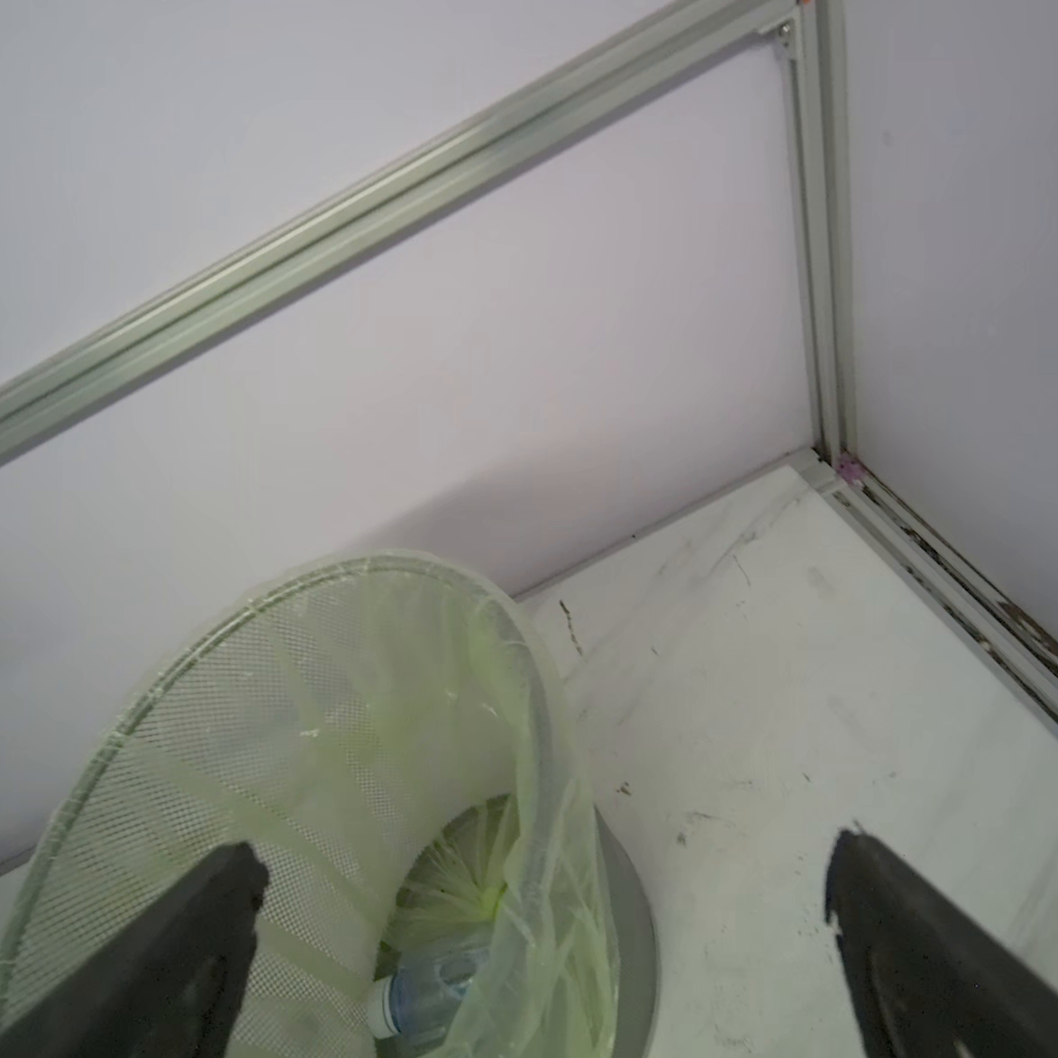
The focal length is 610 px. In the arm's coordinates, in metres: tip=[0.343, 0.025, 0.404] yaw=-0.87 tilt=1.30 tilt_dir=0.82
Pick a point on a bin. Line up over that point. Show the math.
Bin: pixel (292, 751)
Where the gripper would land: below the image
Gap right in the image ≈ -0.249 m
Gap up in the image ≈ 0.153 m
Image right, in the arm's axes = (cos(yaw), sin(yaw)) = (cos(-0.87), sin(-0.87)) = (0.645, -0.764)
Image up, in the arm's axes = (-sin(yaw), cos(yaw)) = (0.764, 0.645)
Move = gap right * image right + gap up * image up = -0.249 * (0.645, -0.764) + 0.153 * (0.764, 0.645) = (-0.044, 0.289) m
Goal = tip + move = (0.343, 0.025) + (-0.044, 0.289) = (0.299, 0.314) m
Length of the move = sqrt((-0.044)^2 + 0.289^2) = 0.292 m
Lined up before the move (within 0.02 m)? 0.292 >= 0.02, so no
